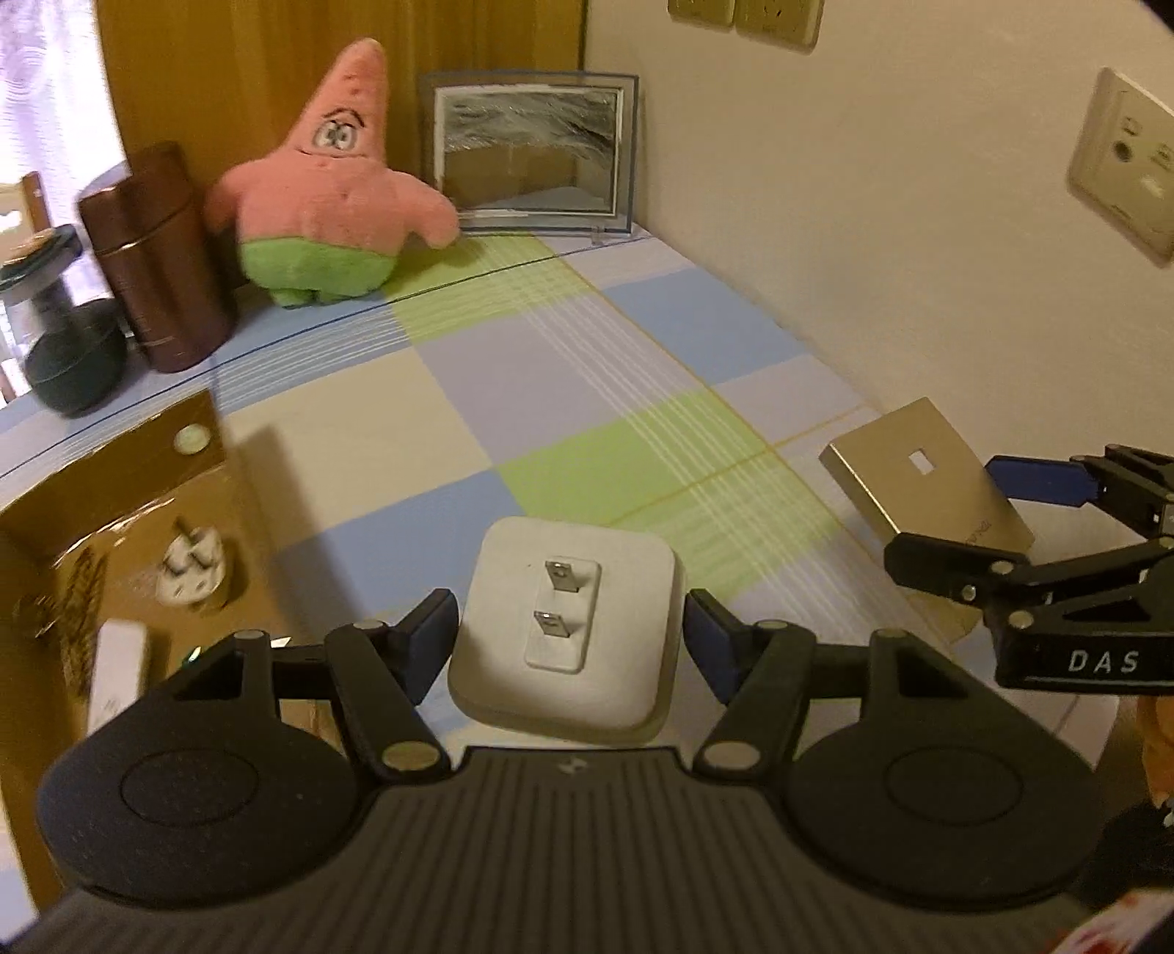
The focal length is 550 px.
depth reading for the cardboard box near <116, 501>	29.1 centimetres.
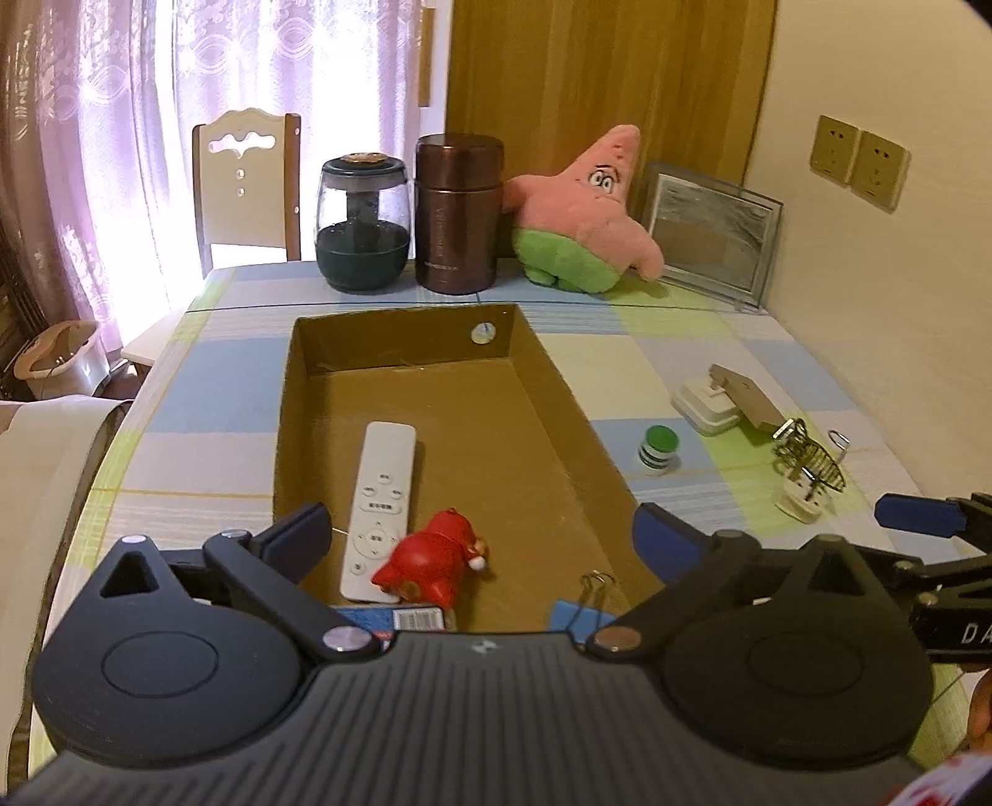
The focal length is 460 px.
depth reading for the small red toy	25.1 centimetres.
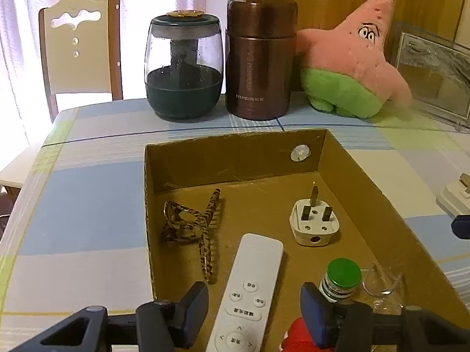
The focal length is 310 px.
depth reading for the white remote	22.0 centimetres.
